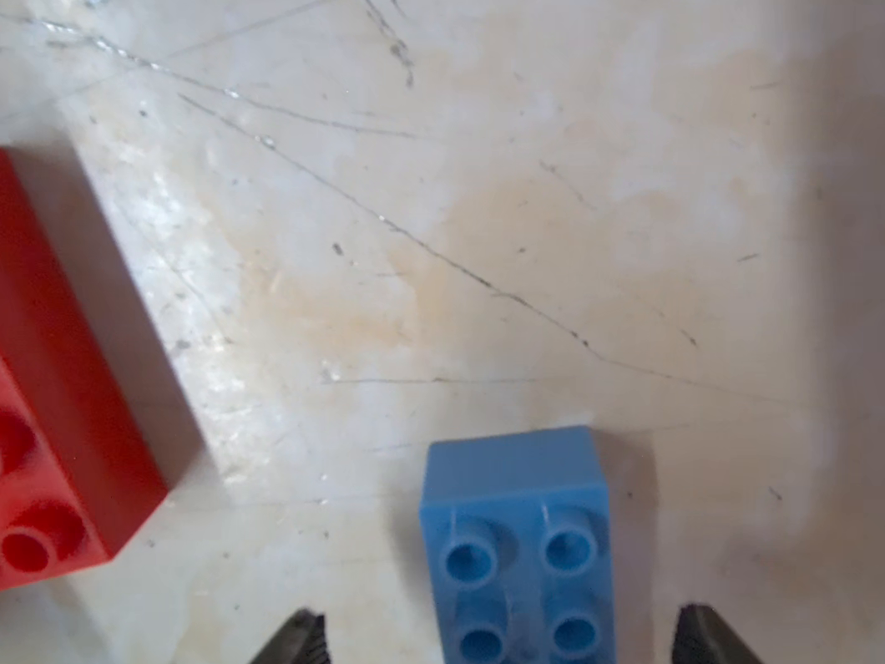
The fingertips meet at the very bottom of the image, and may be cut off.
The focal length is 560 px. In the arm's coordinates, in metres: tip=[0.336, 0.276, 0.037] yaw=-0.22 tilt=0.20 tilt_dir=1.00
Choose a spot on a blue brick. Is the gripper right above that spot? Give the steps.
Blue brick: at (515, 608)
Spot straight below the gripper: (497, 643)
Error right in the picture ≈ 0.003 m
Error up in the picture ≈ 0.004 m
Picture right, in the arm's axes = (cos(yaw), sin(yaw)) = (cos(-0.22), sin(-0.22)) = (0.976, -0.218)
Picture up, in the arm's axes = (-sin(yaw), cos(yaw)) = (0.218, 0.976)
Move = error right × picture right + error up × picture up = 0.003 × (0.976, -0.218) + 0.004 × (0.218, 0.976) = (0.004, 0.003) m
Goal = tip + move = (0.336, 0.276) + (0.004, 0.003) = (0.340, 0.279) m
Distance to move = √(0.004² + 0.003²) = 0.005 m
Lined up (within 0.02 m)? 0.005 < 0.02, so yes
